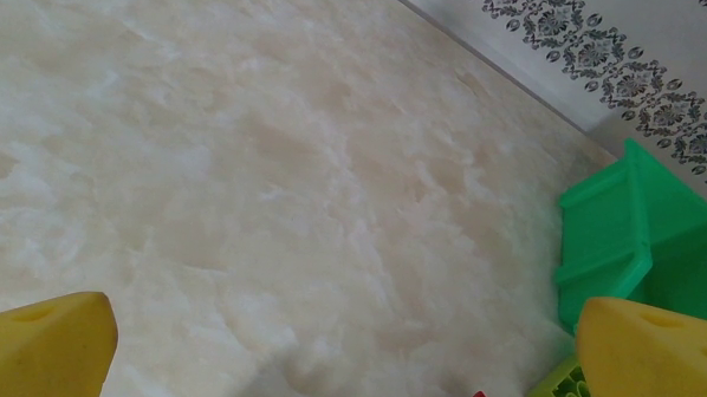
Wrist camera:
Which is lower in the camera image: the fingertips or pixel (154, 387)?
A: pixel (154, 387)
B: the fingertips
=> A
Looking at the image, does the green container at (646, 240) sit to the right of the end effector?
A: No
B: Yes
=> B
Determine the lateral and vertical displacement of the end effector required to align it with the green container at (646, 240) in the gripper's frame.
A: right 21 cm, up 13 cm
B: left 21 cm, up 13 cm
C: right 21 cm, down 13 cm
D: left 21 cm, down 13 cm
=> C
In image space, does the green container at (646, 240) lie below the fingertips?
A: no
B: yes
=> A
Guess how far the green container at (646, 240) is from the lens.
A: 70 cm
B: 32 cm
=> B
